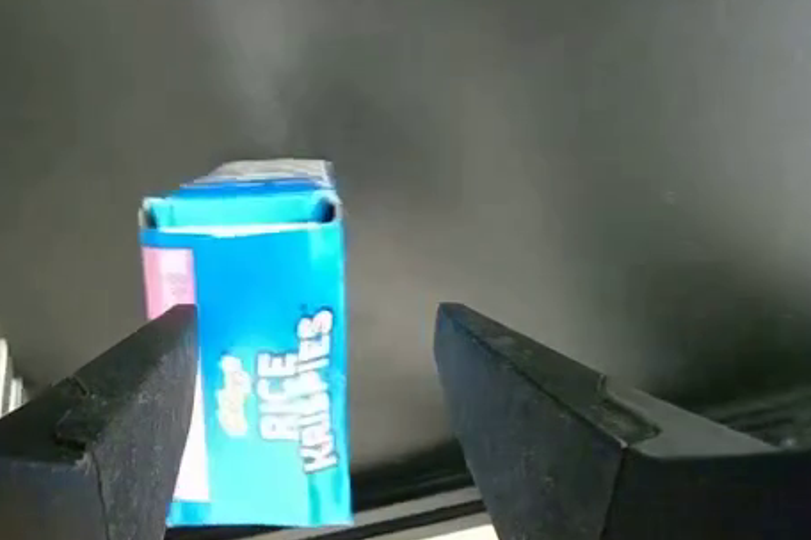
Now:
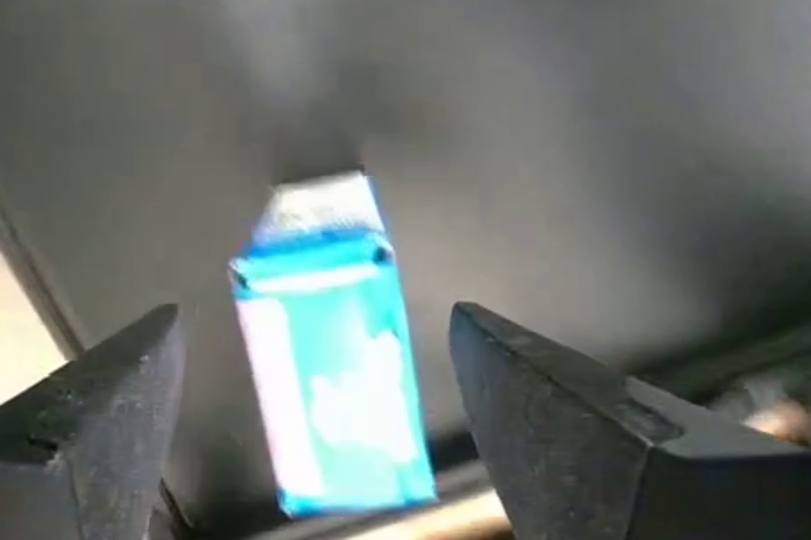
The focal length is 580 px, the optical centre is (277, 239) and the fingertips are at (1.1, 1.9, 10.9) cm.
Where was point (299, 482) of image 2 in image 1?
[188, 487]
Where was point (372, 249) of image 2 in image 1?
[317, 202]
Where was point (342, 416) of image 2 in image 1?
[252, 408]
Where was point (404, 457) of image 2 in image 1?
[323, 473]
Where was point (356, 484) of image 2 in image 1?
[257, 498]
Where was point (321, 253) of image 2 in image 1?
[253, 200]
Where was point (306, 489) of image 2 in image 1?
[194, 495]
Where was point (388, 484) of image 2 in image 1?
[299, 502]
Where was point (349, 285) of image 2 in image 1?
[283, 239]
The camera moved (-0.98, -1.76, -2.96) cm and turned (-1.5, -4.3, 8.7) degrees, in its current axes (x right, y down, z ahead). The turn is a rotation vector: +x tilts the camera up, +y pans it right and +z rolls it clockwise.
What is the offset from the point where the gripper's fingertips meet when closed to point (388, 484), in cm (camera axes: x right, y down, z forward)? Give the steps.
In image 1: (299, 502)
Lens distortion: small
Corrected for the turn = (299, 502) rotated by (1.5, 4.3, -8.7) degrees = (381, 476)
Shift in y = 476 − 484 = -8 px, too small to triangulate
Depth ≈ 15.0 cm
Right of the camera = (x − centre x) × depth / focal length = (388 − 277) × 15.0 / 580 = 2.9 cm
Down from the camera = (y − centre y) × depth / focal length = (484 − 239) × 15.0 / 580 = 6.3 cm
From the fingertips = (right, down, depth) − fingertips = (2.9, 6.3, 15.0) − (1.1, 1.9, 10.9) = (1.8, 4.4, 4.1) cm
Between the fingers? no
